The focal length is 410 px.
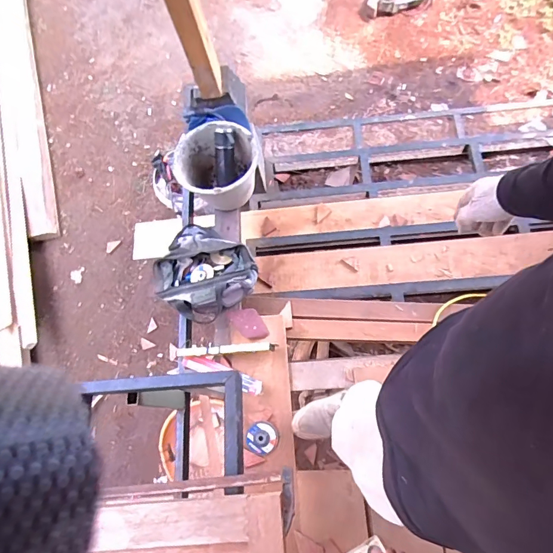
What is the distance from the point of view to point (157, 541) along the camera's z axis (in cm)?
71.0

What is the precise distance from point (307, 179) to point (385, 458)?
1860 mm

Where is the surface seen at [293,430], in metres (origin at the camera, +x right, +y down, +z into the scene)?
(0.050, 0.453, 1.184)

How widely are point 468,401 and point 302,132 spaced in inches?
86.94

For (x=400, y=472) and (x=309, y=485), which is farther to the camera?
(x=309, y=485)

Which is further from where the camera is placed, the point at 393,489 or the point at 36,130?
the point at 36,130

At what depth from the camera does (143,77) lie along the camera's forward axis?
8.333ft

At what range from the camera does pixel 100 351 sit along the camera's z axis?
2.068 meters

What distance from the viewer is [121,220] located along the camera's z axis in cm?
226.4

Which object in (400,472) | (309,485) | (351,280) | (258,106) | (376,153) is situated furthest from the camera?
(258,106)

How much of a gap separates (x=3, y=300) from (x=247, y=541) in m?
1.836

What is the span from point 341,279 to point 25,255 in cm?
163.5

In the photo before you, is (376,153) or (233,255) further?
(376,153)

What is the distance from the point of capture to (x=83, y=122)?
2.483 meters

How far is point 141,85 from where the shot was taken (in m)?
2.527

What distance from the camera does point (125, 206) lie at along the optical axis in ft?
7.538

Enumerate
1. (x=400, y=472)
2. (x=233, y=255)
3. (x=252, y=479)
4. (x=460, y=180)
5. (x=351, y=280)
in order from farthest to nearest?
(x=460, y=180) > (x=351, y=280) > (x=233, y=255) > (x=252, y=479) > (x=400, y=472)

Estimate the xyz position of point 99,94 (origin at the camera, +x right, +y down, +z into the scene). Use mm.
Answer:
(-1076, -1108, 2529)

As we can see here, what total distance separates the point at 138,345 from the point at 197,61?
1.342 m

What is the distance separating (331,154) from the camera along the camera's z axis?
2087 millimetres

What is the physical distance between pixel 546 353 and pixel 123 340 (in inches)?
81.90

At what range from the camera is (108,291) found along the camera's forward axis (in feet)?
7.080

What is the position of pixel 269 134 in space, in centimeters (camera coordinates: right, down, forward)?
(-4.1, -79.2, 230.3)
